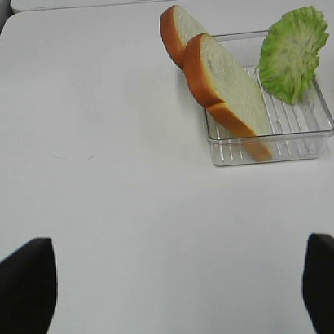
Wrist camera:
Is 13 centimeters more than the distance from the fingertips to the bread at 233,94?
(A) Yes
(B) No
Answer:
(B)
